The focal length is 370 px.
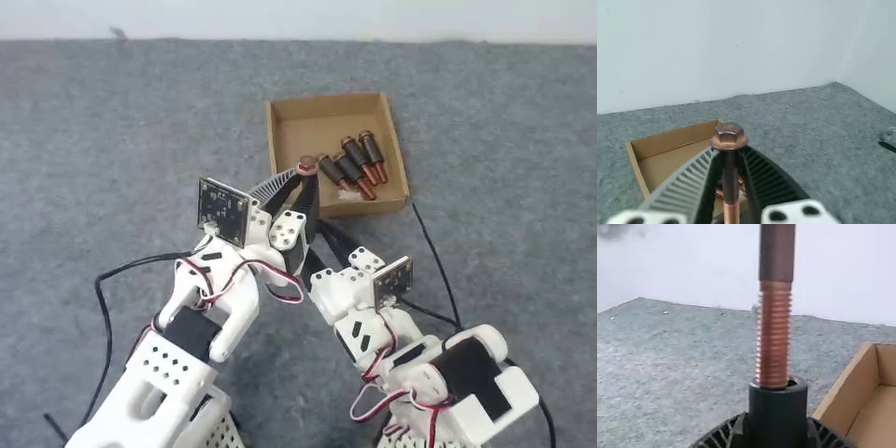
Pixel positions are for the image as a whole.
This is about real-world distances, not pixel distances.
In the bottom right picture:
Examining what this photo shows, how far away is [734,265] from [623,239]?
24.9cm

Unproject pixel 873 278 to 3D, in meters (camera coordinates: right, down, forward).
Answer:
(0.151, -0.070, 0.436)

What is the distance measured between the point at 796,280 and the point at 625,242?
13.80 inches

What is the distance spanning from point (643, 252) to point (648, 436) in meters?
0.446

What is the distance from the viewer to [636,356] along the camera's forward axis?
0.473 metres

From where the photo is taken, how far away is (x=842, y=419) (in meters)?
0.252

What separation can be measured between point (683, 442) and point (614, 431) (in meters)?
0.068

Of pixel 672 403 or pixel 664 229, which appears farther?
pixel 664 229

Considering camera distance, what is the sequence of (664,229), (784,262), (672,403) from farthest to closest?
1. (664,229)
2. (672,403)
3. (784,262)

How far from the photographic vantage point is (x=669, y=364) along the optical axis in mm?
436

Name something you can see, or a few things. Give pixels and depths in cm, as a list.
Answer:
- cardboard box (858, 388): 27.7 cm
- sleeve (776, 438): 11.1 cm

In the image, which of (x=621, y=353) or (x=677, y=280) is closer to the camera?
(x=621, y=353)

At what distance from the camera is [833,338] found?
43.3 cm

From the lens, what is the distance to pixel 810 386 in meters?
0.337

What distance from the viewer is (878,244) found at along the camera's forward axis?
418 mm

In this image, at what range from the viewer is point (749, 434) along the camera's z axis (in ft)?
0.379

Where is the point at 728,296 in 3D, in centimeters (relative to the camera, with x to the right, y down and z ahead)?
(-2.7, -6.2, 59.7)

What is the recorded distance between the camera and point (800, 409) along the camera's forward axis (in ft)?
0.365
